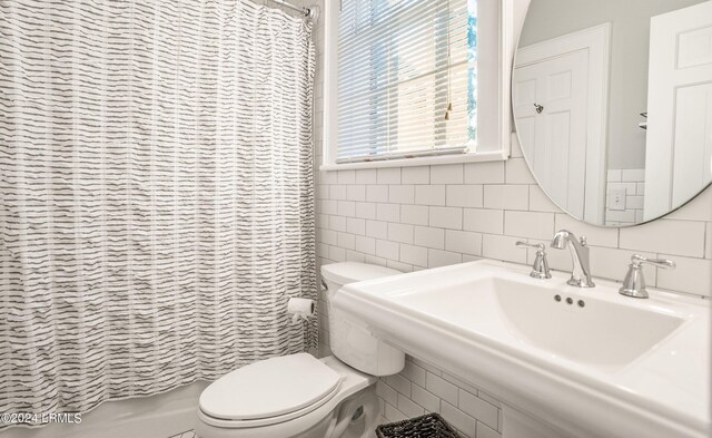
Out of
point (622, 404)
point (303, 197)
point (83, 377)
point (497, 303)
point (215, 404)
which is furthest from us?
point (303, 197)

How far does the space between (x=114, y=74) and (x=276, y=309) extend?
1275mm

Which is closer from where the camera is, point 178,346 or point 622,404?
point 622,404

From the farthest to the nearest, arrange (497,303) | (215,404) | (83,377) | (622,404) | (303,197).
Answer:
(303,197) > (83,377) > (215,404) > (497,303) > (622,404)

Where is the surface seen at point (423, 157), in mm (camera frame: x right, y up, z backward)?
(264, 240, -1428)

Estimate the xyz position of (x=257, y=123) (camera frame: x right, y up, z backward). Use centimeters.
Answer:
(-49, 48, -182)

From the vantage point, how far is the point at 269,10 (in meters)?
1.86

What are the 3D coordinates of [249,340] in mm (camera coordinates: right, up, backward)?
(-531, -607, -1822)

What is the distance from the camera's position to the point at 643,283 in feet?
2.63

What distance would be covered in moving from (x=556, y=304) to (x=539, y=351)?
42cm

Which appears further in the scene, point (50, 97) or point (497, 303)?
point (50, 97)

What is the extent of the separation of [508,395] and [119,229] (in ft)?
5.17

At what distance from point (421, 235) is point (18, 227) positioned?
58.8 inches

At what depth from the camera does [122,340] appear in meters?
1.54

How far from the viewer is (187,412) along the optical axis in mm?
1738

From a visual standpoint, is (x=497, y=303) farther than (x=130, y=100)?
No

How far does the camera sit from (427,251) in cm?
144

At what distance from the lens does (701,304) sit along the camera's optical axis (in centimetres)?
77

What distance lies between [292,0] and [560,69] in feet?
5.94

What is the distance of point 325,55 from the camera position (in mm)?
2002

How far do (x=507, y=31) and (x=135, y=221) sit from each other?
158cm

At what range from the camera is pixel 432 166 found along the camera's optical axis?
142 centimetres

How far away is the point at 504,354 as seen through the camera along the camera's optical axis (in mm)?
528
